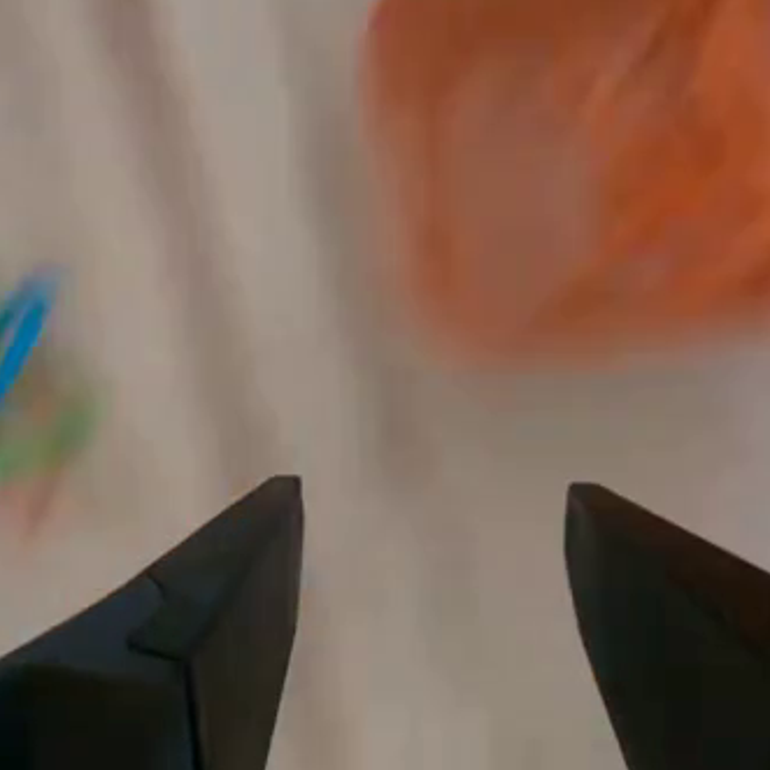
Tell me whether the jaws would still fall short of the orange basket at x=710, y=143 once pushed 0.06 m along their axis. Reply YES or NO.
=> YES.
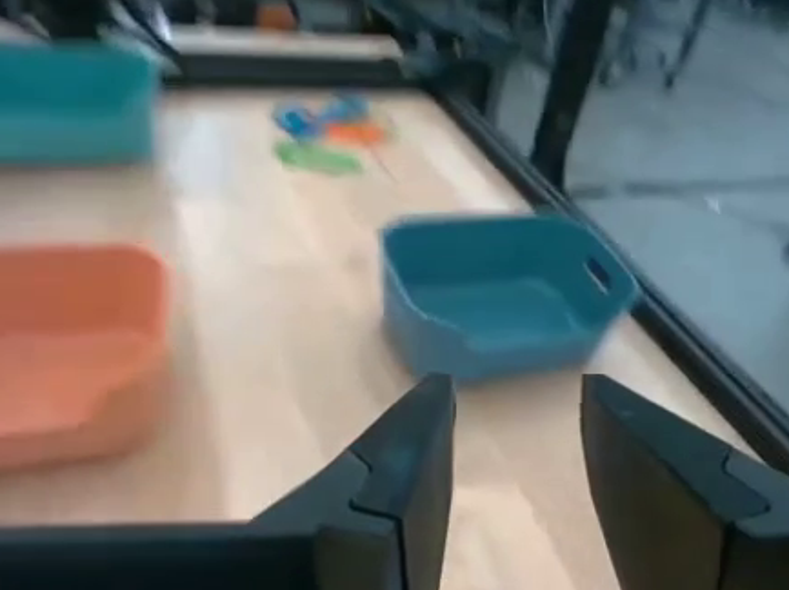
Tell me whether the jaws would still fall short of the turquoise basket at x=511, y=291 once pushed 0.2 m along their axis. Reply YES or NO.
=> YES.
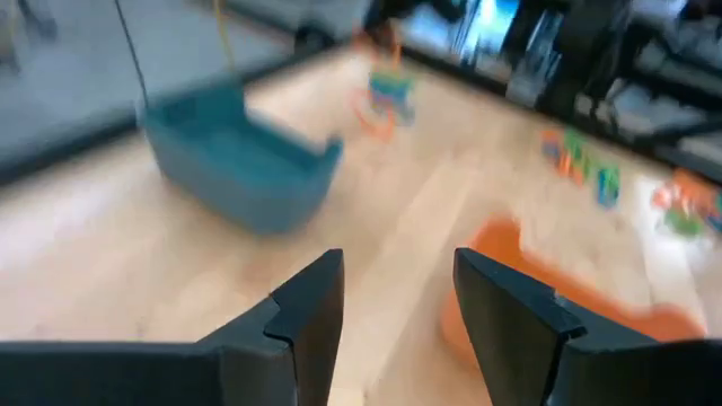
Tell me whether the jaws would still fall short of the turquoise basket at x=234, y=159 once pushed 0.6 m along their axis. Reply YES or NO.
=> NO.
